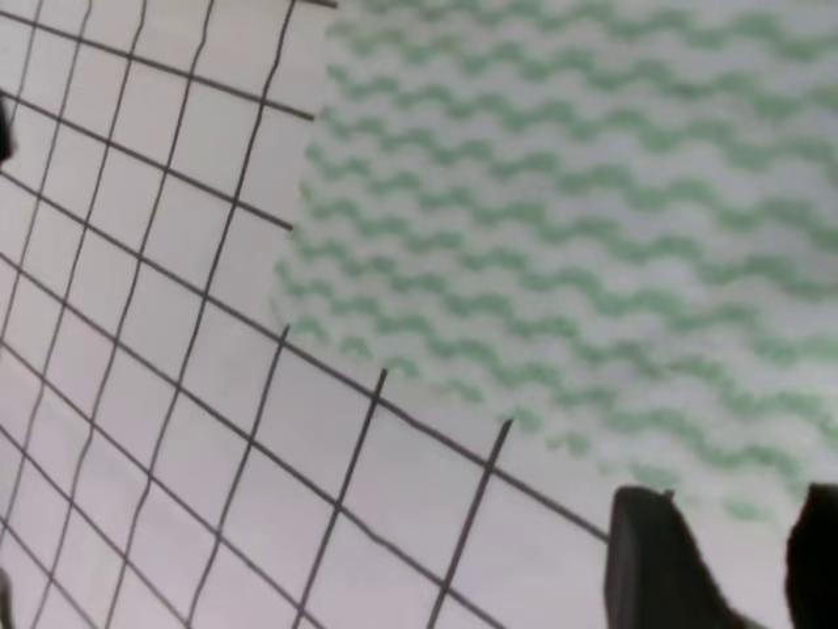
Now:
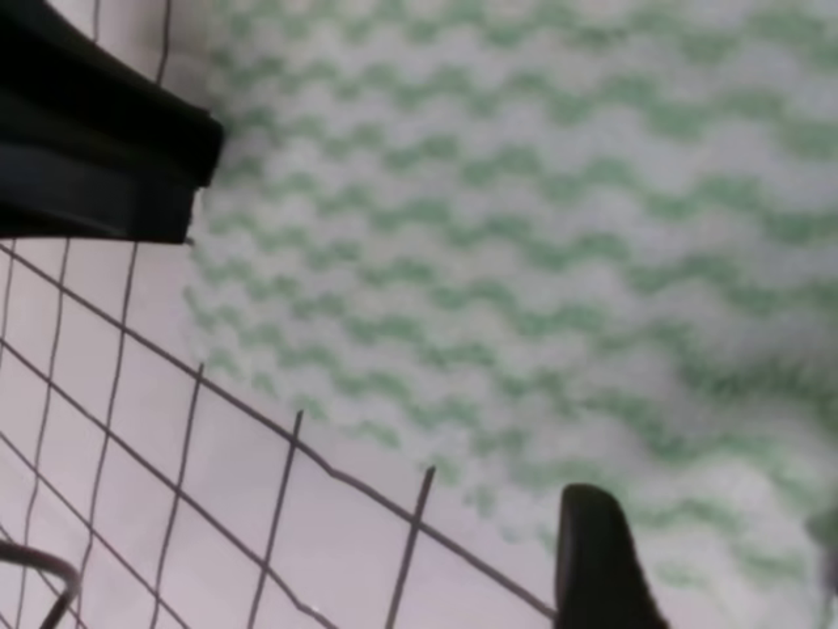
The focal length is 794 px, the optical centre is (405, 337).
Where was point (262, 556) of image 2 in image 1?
[336, 497]
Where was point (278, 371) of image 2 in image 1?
[372, 335]
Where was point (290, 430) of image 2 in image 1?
[372, 389]
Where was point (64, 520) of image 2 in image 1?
[120, 468]
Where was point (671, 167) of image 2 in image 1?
[740, 191]
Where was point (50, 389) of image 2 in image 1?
[116, 348]
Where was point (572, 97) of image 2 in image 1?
[663, 132]
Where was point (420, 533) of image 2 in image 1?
[493, 477]
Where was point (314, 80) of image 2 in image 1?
[429, 98]
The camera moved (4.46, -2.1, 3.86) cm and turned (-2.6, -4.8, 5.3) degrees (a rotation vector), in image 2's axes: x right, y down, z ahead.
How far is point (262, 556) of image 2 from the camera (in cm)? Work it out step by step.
In image 1: (336, 497)
Lens distortion: small
With the camera's turn undone = (336, 497) rotated by (2.6, 4.8, -5.3) degrees = (416, 462)
Disparity in x = 416 − 262 = 154 px
Pixels from centre = 416 − 405 = 11 px
Depth = (focal length × move right − pixels from centre × move ahead) ÷ disparity = (794 × 4.46 − 11 × 3.86) ÷ 154 = (3541.24 − 42.46) ÷ 154 = 3498.78 ÷ 154 = 22.7 cm
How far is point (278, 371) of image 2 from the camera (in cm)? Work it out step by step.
In image 1: (372, 335)
Lens distortion: small
With the camera's turn undone = (372, 335) rotated by (2.6, 4.8, -5.3) degrees = (437, 299)
Disparity in x = 437 − 278 = 159 px
Pixels from centre = 437 − 405 = 32 px
Depth = (focal length × move right − pixels from centre × move ahead) ÷ disparity = (794 × 4.46 − 32 × 3.86) ÷ 159 = (3541.24 − 123.52) ÷ 159 = 3417.72 ÷ 159 = 21.5 cm
